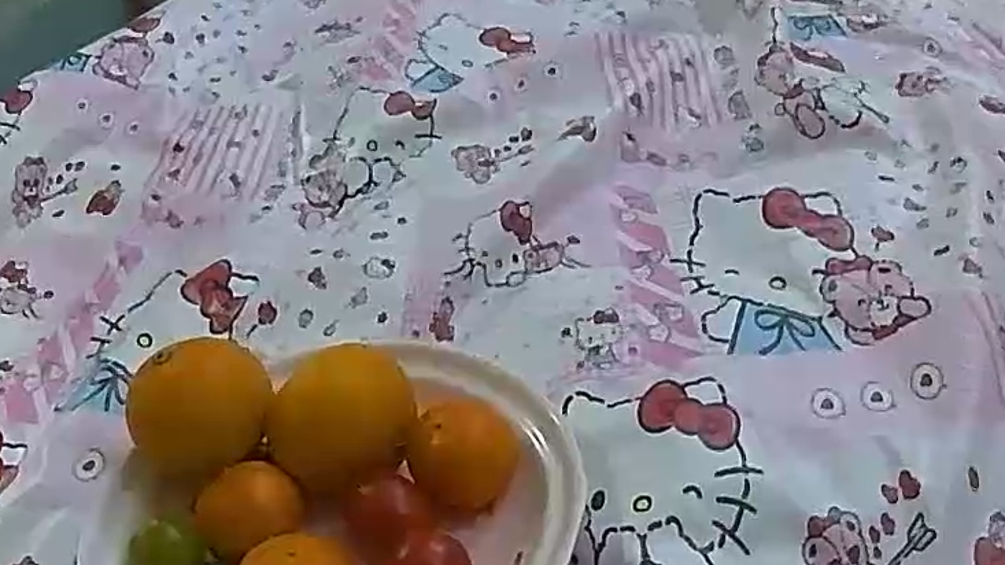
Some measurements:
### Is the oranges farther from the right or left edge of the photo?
Right

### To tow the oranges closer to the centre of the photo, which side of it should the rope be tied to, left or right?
Right

